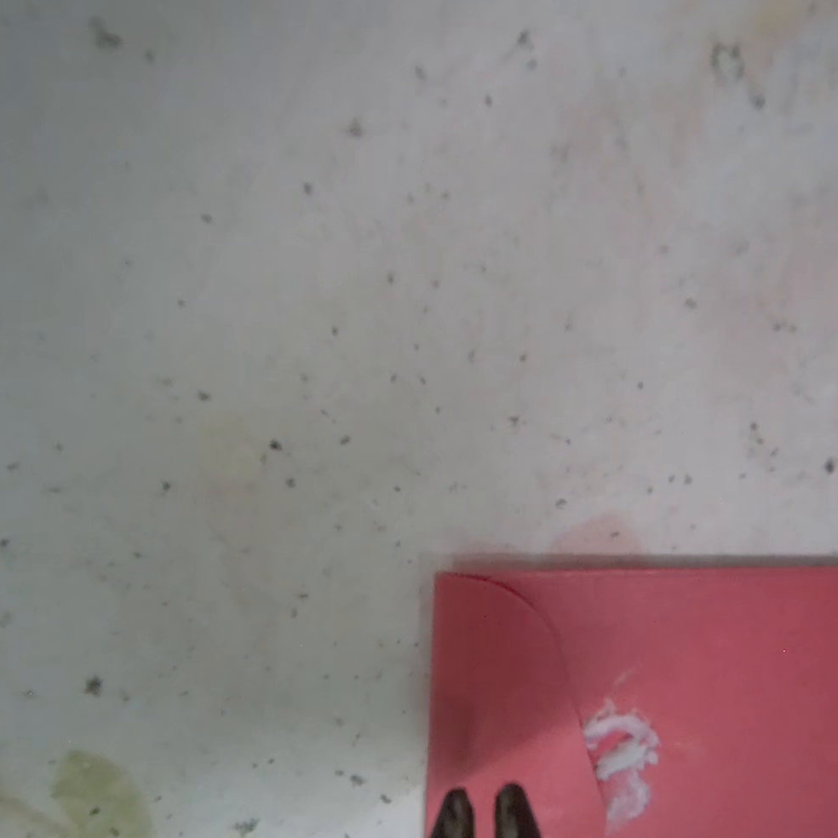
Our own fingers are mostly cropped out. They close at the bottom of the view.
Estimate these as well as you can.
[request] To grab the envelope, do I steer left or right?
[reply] Right.
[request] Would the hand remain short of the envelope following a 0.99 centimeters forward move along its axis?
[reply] Yes.
